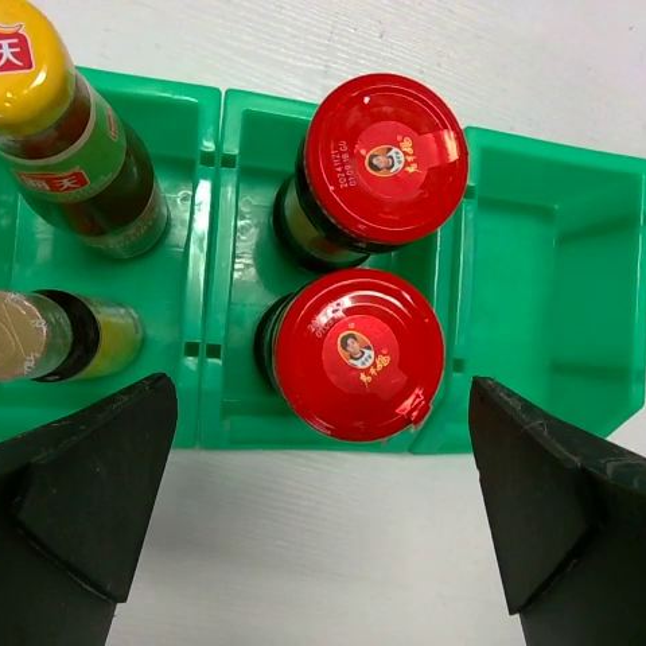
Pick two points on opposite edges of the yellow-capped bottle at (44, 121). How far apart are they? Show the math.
Real size ≈ 3.3 cm
Edge pixels: (3, 159), (87, 83)
Apparent size = √((87 - 3)² + (159 - 83)²) = 113 px
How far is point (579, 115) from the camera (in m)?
0.378
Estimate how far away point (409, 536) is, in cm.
34.5
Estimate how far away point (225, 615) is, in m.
0.318
